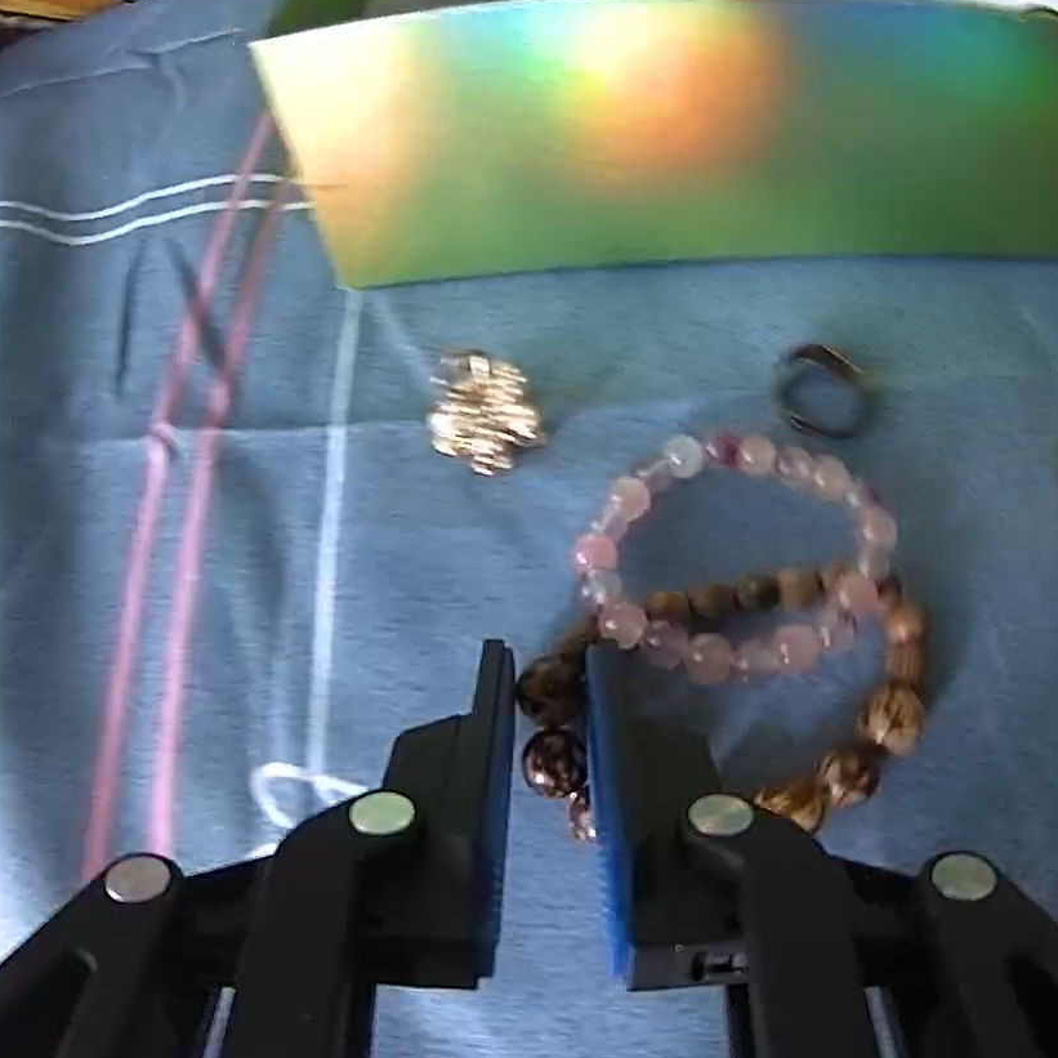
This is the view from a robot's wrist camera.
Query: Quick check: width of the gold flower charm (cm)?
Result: 2.1 cm.
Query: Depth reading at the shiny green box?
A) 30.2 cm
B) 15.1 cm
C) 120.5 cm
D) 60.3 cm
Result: B
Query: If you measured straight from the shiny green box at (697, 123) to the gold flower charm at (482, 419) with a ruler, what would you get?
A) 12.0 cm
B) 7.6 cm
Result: B
